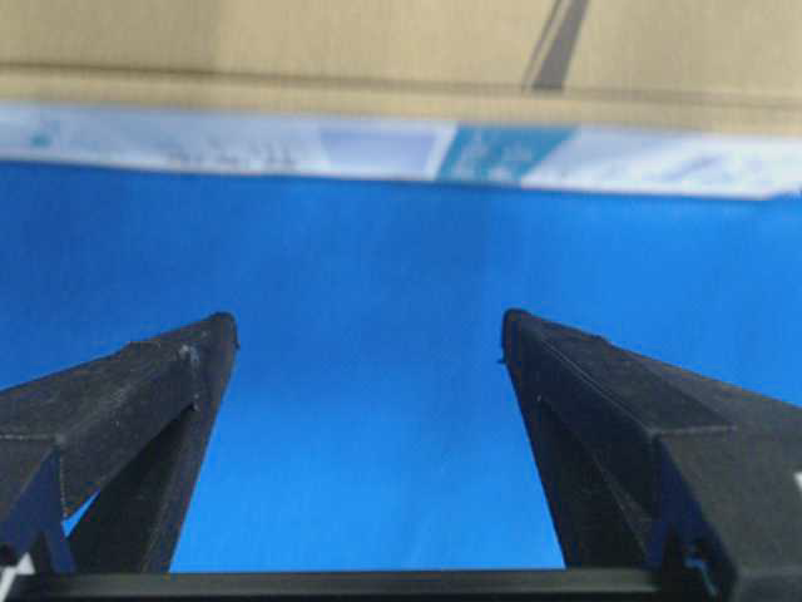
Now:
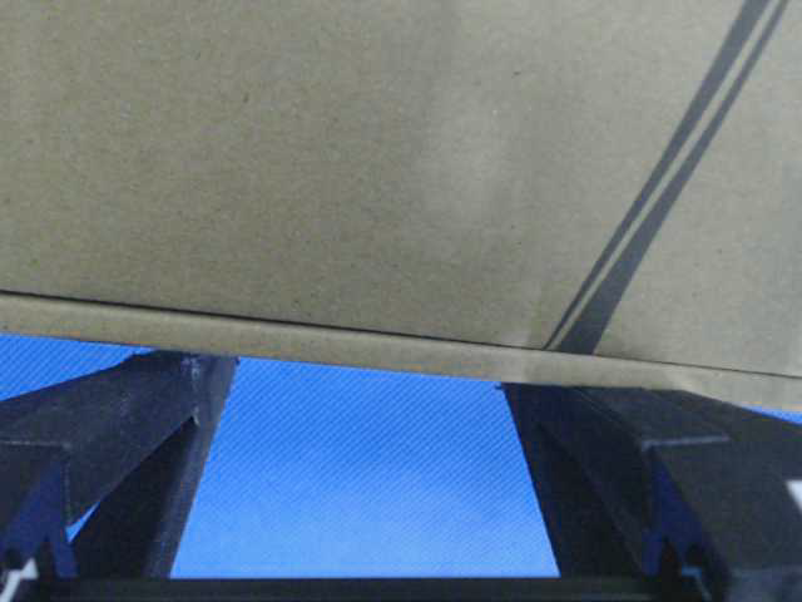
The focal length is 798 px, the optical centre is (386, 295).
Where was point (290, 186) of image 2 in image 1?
out of view
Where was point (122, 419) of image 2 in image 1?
on the gripper
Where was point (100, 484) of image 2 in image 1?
on the gripper
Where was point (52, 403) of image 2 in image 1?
on the gripper
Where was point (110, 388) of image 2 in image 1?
on the gripper
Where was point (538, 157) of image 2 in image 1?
out of view
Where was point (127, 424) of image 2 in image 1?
on the gripper
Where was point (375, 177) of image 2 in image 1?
out of view
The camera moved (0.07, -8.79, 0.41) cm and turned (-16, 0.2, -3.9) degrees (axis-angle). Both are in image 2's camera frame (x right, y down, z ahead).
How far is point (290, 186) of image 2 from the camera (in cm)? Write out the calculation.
Match in image 1: out of view, so can't triangulate
Depth by eye ~ 10.5 cm
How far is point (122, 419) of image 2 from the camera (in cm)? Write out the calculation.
Match in image 1: it moves with the camera, so can't triangulate
Depth by eye ~ 9.7 cm
